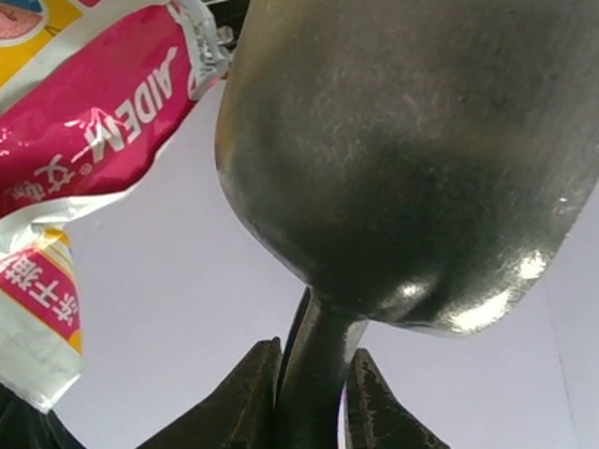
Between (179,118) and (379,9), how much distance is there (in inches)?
15.51

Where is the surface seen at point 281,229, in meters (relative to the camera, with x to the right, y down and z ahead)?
(-0.003, 0.001, 0.094)

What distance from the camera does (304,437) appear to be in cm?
10.3

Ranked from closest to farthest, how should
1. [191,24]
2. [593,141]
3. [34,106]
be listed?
[593,141], [34,106], [191,24]

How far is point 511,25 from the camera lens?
7.9 centimetres

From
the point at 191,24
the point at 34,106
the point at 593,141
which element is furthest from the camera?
the point at 191,24

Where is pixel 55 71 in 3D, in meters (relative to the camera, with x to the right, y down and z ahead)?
(-0.139, -0.088, 0.372)

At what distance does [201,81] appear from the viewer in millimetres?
483

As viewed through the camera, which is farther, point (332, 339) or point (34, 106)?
point (34, 106)

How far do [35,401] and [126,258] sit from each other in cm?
47.2

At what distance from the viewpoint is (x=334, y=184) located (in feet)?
0.288

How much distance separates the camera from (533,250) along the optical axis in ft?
0.289

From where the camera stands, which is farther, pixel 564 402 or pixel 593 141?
pixel 564 402

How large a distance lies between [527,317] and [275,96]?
873mm

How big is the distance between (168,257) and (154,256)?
0.058ft

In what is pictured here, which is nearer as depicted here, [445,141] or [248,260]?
[445,141]

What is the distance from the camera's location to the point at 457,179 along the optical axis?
84 mm

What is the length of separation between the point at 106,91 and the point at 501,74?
13.82 inches

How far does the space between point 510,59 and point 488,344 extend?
864 millimetres

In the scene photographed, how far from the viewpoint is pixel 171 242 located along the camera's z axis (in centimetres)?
86.3

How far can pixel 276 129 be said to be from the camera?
0.090 meters

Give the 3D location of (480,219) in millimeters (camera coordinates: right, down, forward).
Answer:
(25, -1, 86)

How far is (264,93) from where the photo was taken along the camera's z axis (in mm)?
91
